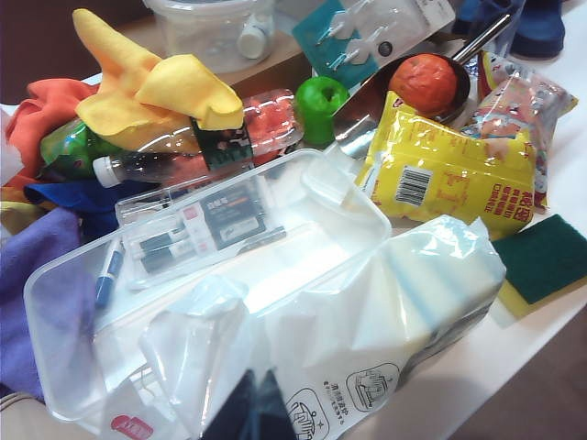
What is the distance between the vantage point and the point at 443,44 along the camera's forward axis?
587mm

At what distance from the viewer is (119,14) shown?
623 millimetres

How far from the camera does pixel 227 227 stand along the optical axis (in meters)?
0.47

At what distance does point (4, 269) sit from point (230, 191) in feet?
0.72

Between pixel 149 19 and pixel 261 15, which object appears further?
pixel 149 19

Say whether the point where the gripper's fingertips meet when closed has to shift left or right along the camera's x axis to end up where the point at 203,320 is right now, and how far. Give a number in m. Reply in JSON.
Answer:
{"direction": "left", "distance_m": 0.053}

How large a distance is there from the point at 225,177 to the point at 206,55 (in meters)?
0.15

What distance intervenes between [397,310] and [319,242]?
0.18 m

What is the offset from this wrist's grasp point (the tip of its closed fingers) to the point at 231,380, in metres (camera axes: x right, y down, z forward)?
(-0.034, 0.061, 0.165)

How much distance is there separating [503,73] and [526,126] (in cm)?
7.3

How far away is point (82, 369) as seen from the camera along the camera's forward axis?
14.28 inches

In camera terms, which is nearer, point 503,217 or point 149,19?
point 503,217

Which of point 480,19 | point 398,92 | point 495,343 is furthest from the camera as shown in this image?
point 480,19

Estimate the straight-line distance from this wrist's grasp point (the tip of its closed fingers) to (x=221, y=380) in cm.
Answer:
17.9

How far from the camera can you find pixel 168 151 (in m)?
0.49

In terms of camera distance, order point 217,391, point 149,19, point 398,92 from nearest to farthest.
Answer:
point 217,391, point 398,92, point 149,19

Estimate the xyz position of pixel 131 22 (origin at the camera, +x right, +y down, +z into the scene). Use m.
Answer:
(-0.258, -0.303, 0.637)

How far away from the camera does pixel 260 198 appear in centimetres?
48.6

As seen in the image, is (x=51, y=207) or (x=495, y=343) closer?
(x=495, y=343)

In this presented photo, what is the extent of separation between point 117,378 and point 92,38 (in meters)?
0.36

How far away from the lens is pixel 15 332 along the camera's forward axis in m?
0.38

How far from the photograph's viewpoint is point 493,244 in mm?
408

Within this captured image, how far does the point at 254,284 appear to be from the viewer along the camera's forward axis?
1.440 feet

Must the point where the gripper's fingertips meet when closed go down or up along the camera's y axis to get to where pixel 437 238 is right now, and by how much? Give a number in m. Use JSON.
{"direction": "up", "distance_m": 0.024}

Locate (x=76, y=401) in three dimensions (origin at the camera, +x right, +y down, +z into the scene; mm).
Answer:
(-167, 134, 311)

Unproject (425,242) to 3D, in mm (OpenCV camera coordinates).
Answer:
(95, 16, 321)

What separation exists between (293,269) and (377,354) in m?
0.18
